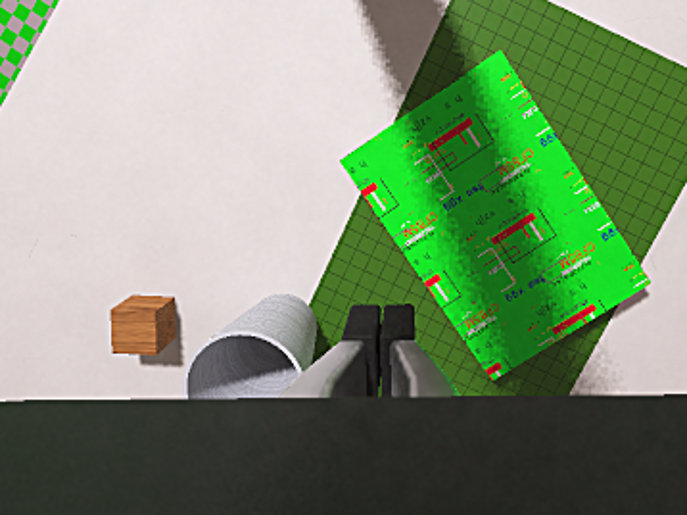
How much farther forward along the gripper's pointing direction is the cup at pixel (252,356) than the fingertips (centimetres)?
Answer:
30.0 centimetres
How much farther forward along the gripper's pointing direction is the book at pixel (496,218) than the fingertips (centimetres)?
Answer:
29.1 centimetres
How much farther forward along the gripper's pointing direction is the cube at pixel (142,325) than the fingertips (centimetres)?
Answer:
28.5 centimetres
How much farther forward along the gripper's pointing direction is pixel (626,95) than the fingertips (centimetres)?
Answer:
31.9 centimetres
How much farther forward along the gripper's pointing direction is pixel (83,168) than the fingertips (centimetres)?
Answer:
32.4 centimetres
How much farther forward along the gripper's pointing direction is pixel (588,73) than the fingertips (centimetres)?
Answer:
31.9 centimetres
